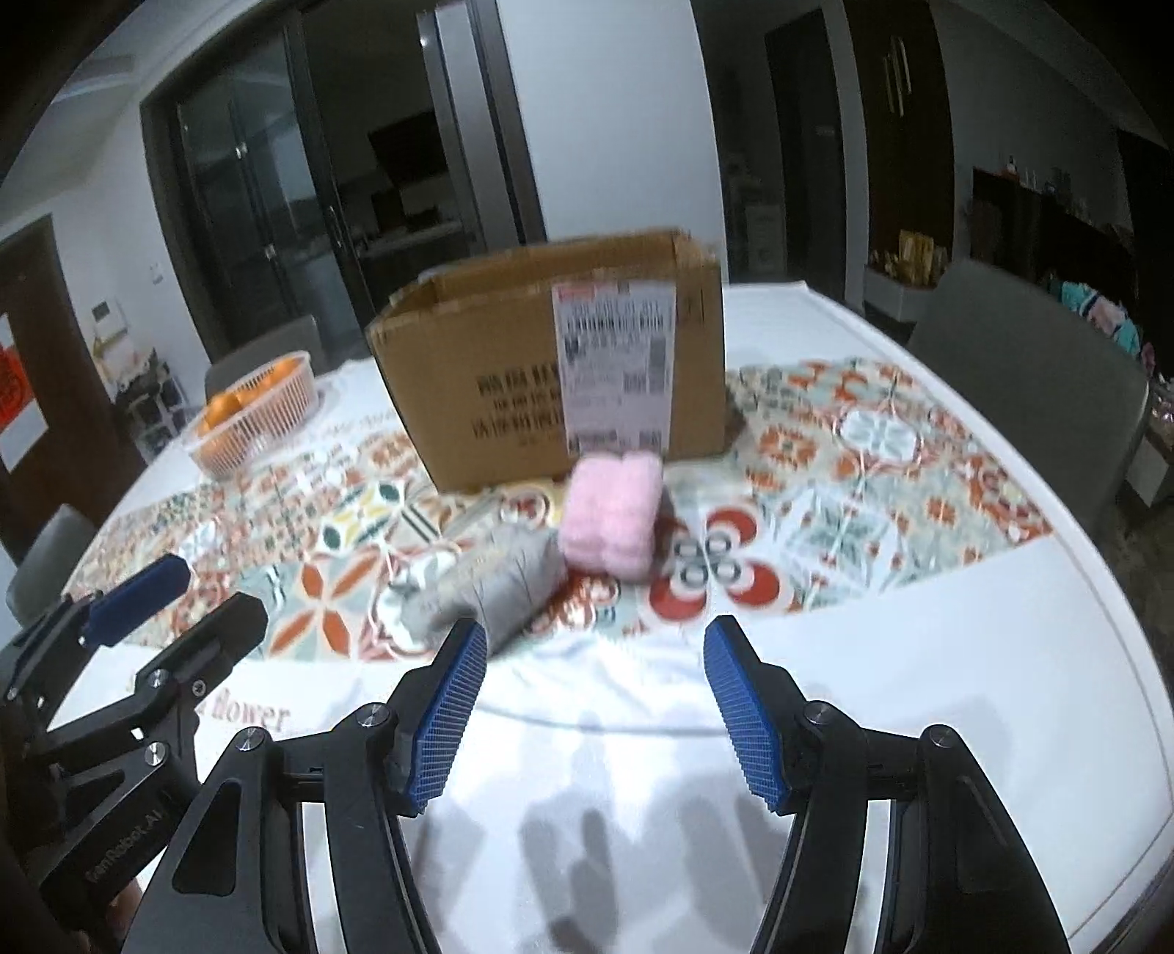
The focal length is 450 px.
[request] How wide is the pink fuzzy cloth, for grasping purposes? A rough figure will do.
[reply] 50 millimeters
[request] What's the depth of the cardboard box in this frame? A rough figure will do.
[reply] 290 millimeters
